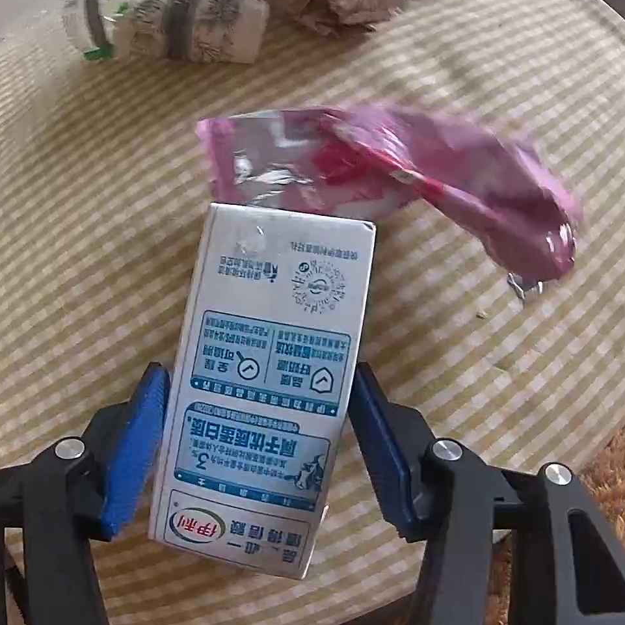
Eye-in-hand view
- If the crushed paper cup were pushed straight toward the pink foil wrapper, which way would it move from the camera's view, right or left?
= right
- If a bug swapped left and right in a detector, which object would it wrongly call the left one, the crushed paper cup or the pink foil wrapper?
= the pink foil wrapper
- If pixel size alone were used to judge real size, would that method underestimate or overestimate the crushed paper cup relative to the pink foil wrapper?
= underestimate
